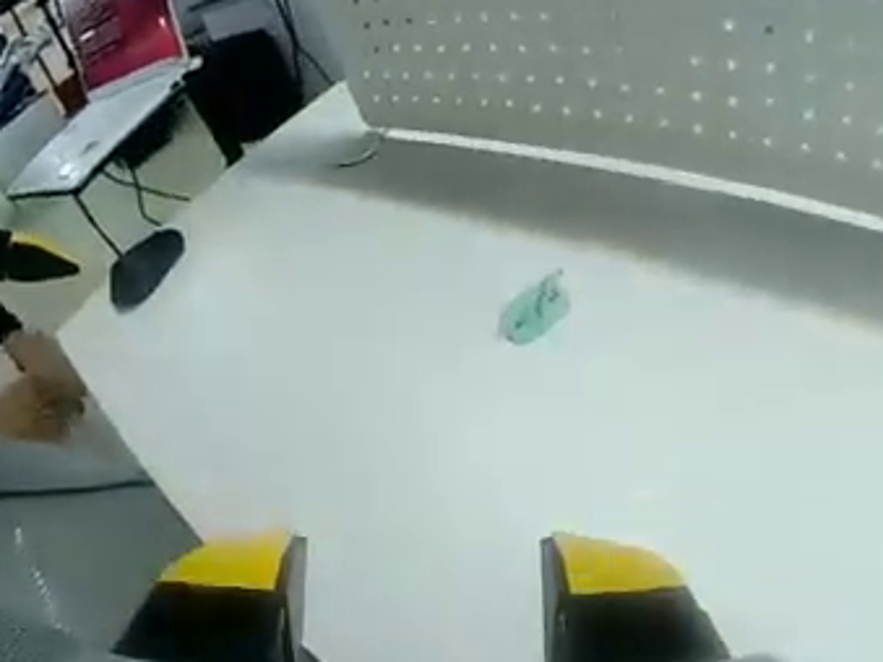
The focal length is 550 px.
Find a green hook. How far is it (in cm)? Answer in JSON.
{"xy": [535, 308], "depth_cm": 32.4}
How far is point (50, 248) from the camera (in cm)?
26.9
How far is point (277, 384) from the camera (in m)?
0.36
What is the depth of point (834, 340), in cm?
23.7
